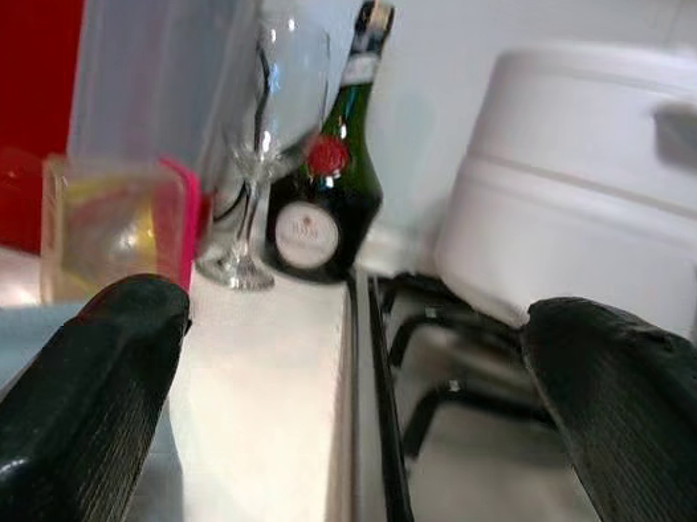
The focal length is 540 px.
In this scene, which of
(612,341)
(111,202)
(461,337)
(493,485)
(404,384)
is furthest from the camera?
(461,337)

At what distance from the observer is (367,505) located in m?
0.20

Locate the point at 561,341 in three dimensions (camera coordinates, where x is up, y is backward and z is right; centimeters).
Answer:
(-1.4, -9.2, 3.6)

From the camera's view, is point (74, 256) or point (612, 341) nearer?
point (612, 341)

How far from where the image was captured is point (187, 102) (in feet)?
1.22

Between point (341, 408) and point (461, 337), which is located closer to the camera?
point (341, 408)

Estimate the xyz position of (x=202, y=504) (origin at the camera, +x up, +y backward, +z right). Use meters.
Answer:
(-0.088, -0.190, -0.053)

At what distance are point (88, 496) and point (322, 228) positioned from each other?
1.339 ft

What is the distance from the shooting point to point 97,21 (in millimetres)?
317

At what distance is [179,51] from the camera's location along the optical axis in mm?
349

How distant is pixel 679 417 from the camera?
6.5cm

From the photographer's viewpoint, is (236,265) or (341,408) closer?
(341,408)

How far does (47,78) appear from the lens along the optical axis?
12.80 inches

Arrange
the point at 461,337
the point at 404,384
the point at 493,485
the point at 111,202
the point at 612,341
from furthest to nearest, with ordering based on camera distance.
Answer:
the point at 461,337
the point at 404,384
the point at 111,202
the point at 493,485
the point at 612,341

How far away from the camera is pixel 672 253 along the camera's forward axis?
12.09 inches

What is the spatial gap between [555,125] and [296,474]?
0.24 metres

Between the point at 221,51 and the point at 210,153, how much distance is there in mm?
77

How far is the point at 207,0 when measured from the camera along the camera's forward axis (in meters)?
0.35

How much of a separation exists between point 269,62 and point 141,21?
11.8cm

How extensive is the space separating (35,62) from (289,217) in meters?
0.22

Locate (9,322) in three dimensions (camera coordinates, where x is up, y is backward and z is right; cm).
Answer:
(-2.6, -21.7, -14.4)

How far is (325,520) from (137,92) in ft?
0.92

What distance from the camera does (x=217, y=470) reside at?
0.21 metres
